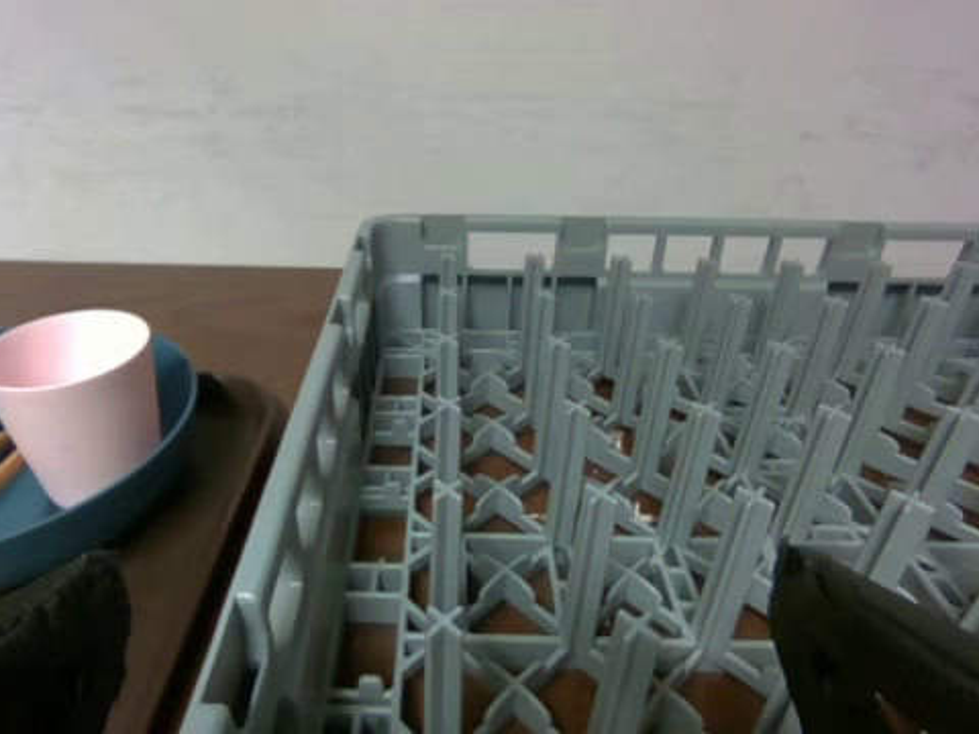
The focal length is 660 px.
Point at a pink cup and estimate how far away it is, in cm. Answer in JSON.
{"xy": [54, 355], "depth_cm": 32.9}
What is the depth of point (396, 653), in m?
0.259
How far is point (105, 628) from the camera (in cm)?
9.0
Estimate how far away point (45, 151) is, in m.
0.574
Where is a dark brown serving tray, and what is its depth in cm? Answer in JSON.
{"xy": [180, 549], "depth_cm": 31.3}
